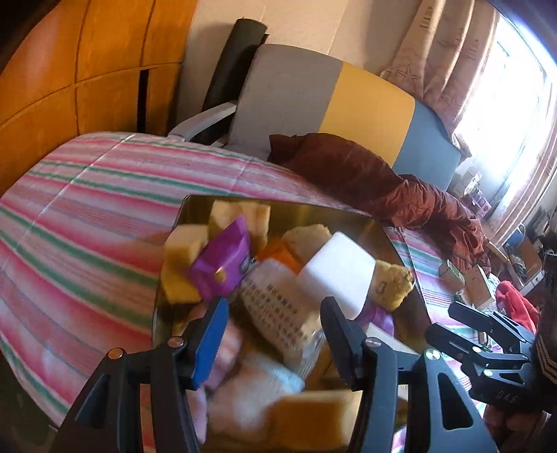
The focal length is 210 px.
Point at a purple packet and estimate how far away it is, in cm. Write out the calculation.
Location: (226, 264)
Endpoints: (208, 241), (241, 279)
Apparent size = sqrt((241 - 208)^2 + (279 - 241)^2) = 50 px
Actual size ≈ 4.0 cm
Distance = focal length * actual size / apparent size = 210 * 4.0 / 50 = 16.8 cm
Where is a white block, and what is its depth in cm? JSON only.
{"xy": [337, 275], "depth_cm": 16.7}
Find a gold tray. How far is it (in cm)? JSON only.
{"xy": [279, 205], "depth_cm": 26.9}
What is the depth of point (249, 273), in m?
0.18
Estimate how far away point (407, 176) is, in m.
0.39
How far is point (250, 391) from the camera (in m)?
0.13
